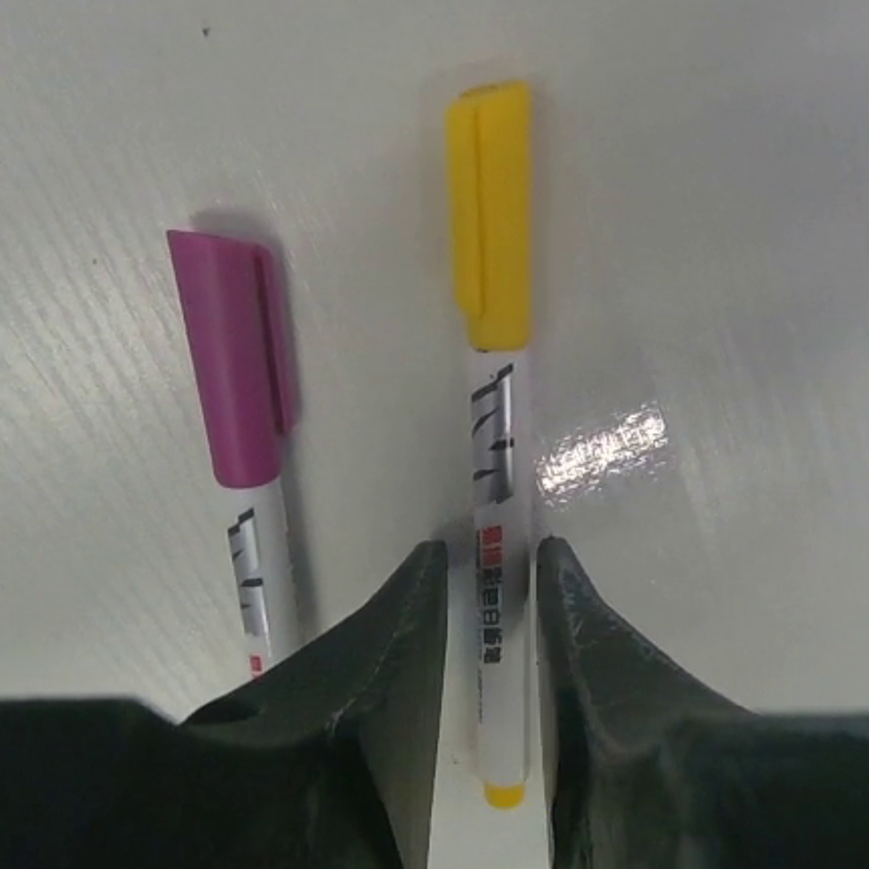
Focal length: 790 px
<question>Is the purple cap at (232, 305) to the left of the parallel jaws?</question>
<answer>yes</answer>
<question>If the robot picked up the purple cap at (232, 305), would it need to carry it left or right to reach the yellow cap at (488, 121)?</question>
<answer>right</answer>
<question>Looking at the picture, is the purple cap at (232, 305) down or up from the yellow cap at (488, 121)? Just say which.</question>
<answer>down</answer>
